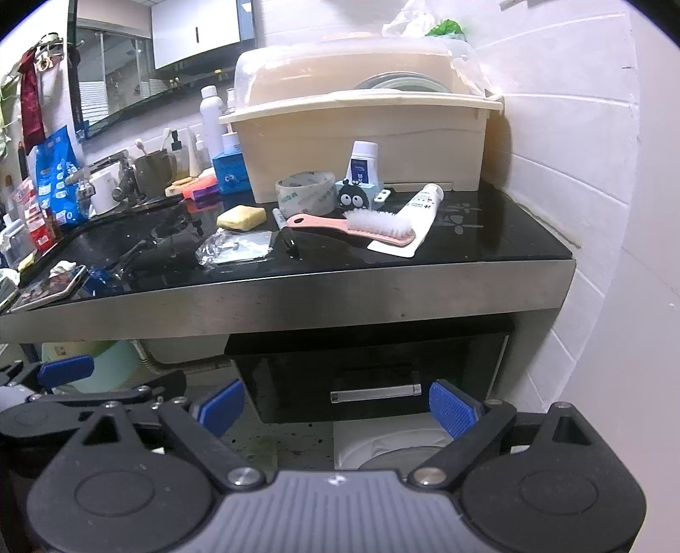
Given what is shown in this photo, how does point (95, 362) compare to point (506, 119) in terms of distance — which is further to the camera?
point (95, 362)

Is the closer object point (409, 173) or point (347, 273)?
point (347, 273)

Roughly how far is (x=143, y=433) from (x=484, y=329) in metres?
0.476

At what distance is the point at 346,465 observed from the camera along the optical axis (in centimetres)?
63.3

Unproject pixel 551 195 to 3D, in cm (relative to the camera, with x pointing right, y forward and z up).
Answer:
(27.5, 32.7, 14.6)

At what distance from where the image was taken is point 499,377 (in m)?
0.536

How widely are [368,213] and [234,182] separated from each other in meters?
0.338

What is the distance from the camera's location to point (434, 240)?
33.3cm

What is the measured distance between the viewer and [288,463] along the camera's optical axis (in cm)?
91.3

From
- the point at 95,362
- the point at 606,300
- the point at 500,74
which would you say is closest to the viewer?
the point at 606,300

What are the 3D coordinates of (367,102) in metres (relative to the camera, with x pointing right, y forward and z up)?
(0.036, 0.352, 0.269)

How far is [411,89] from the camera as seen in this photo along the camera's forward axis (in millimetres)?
352

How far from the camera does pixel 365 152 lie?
37.3 centimetres

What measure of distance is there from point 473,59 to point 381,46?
17.8 centimetres

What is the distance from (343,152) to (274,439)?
90.1 centimetres

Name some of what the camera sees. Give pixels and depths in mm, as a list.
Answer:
- black drawer (374, 383): 496 mm

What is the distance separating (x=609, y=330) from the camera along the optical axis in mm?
244

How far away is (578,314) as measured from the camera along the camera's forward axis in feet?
0.985
